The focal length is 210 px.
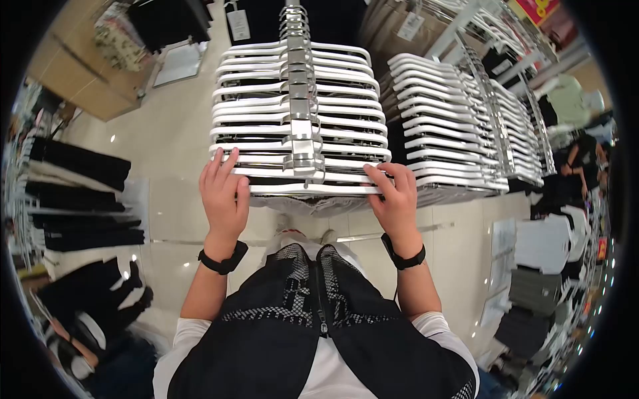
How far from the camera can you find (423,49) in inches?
18.31

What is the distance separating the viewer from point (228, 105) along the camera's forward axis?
349 mm

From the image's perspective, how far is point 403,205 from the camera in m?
0.308

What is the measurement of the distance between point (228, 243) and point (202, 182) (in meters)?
0.115

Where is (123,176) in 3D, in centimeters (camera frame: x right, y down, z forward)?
(-131.4, -11.3, 95.3)

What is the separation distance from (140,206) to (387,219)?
1787 mm

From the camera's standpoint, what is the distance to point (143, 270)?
1.273 meters

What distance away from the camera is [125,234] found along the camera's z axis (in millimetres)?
1243

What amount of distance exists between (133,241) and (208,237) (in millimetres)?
1715

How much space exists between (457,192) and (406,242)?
0.878 feet

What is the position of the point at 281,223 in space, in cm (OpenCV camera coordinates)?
(-21.8, 21.3, 142.1)

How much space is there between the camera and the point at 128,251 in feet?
4.104

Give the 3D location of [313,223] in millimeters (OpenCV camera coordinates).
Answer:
(8, 228, 1494)

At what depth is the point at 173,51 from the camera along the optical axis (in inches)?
58.63

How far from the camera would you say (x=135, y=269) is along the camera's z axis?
122.7 centimetres

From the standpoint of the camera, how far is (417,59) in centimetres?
39.6

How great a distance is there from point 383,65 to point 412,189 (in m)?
0.505
